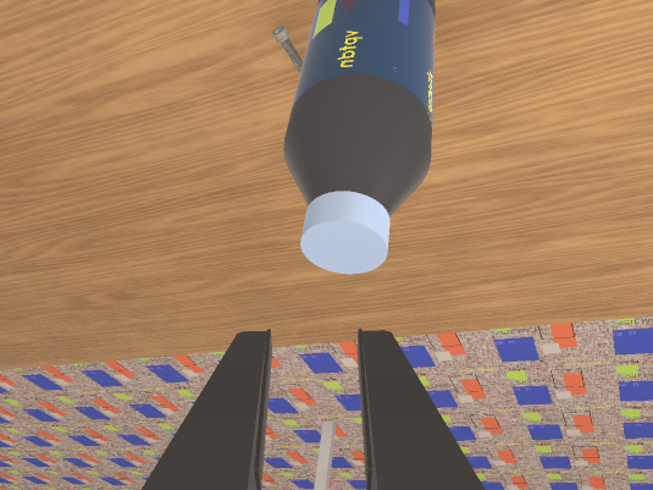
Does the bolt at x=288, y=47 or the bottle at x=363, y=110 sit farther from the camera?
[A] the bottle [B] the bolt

B

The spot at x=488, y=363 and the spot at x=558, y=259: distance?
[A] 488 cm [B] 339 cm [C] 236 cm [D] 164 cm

D

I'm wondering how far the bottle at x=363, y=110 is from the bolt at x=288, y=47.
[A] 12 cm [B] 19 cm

A

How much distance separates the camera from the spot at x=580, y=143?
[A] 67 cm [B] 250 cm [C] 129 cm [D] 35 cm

D

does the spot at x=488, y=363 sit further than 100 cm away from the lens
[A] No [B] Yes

B

